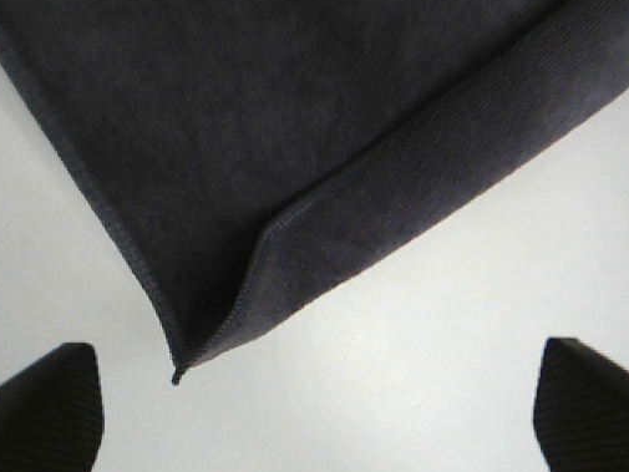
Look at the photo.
Distance of the point at <90, 108> from the lens?
Answer:
214 mm
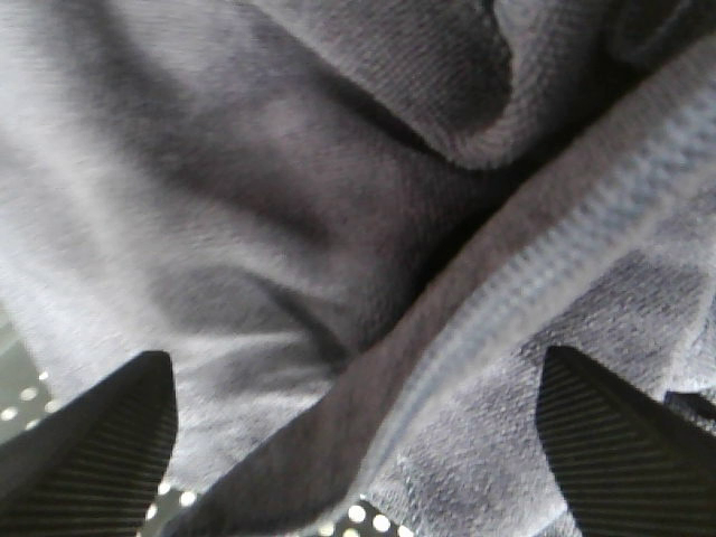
Distance of the point at <404, 163> from the lens?
Answer:
115 mm
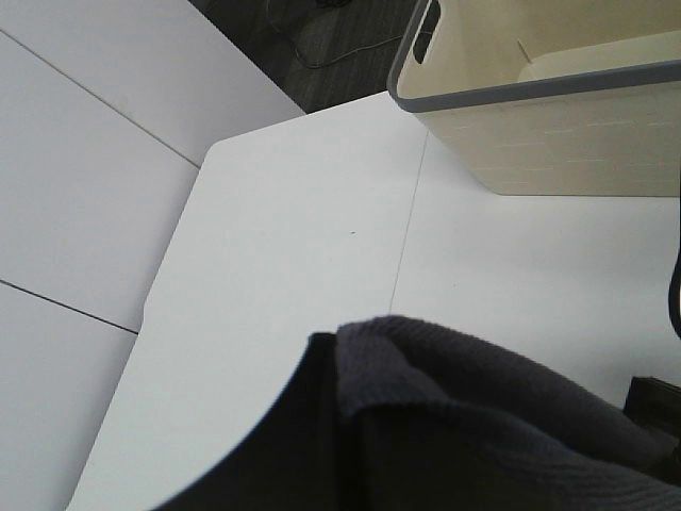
Distance of the point at <640, 358> from the lens?
Answer:
475 mm
